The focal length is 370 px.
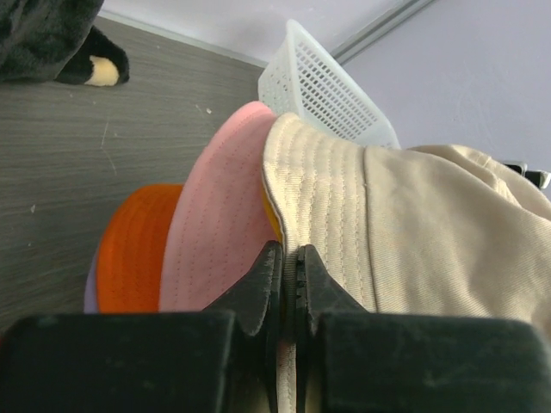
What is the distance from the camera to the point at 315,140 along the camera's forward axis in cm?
17.2

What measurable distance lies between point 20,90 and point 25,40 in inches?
2.79

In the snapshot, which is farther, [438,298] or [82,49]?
[82,49]

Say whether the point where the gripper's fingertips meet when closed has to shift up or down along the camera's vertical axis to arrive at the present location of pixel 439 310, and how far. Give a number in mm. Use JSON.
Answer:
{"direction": "down", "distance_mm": 22}

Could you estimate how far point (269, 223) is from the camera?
5.79 inches

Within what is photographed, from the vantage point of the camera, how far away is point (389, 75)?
75.6 centimetres

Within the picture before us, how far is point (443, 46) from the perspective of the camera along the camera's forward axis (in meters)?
0.693

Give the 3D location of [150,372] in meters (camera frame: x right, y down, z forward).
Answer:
(-0.010, 0.014, 0.031)

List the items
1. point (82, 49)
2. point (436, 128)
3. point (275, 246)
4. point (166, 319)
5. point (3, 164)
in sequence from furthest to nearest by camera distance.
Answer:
point (436, 128)
point (82, 49)
point (3, 164)
point (275, 246)
point (166, 319)

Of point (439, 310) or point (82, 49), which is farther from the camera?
point (82, 49)

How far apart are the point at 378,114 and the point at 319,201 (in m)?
0.636

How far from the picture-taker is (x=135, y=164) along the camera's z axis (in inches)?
14.40

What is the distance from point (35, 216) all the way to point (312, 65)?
48.1 cm

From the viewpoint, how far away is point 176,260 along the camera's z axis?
142 mm

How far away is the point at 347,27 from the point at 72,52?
22.06 inches

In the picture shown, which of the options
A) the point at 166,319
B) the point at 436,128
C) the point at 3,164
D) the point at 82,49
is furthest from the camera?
the point at 436,128

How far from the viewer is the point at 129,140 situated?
0.372 metres

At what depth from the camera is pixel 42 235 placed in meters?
0.277

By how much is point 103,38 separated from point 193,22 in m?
0.172

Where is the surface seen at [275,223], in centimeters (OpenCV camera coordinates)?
(0.0, 0.6, 14.3)

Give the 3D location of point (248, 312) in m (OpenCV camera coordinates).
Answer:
(-0.006, 0.023, 0.079)

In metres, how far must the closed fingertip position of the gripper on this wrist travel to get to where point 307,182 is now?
0.031

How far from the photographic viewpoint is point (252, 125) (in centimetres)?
17.3

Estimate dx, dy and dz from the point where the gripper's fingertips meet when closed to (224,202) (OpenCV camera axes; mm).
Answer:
(-25, -20, 3)

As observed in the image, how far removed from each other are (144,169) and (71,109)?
0.079 m

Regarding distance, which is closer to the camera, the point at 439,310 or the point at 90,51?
the point at 439,310

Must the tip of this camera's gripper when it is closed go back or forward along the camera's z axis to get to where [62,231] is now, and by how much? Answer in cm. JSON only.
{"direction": "forward", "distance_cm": 13.9}
